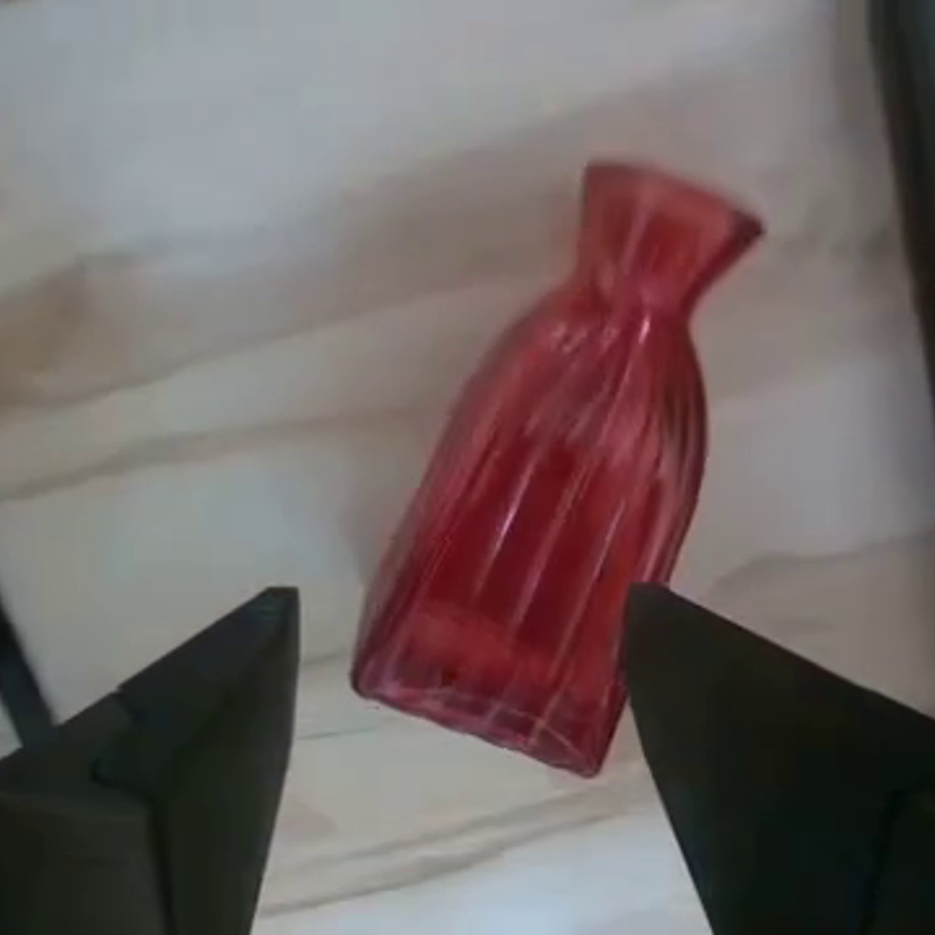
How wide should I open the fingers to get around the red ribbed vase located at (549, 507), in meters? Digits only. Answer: 0.050
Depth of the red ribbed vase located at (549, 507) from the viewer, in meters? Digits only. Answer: 0.157
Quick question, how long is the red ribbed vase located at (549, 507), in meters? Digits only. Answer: 0.112
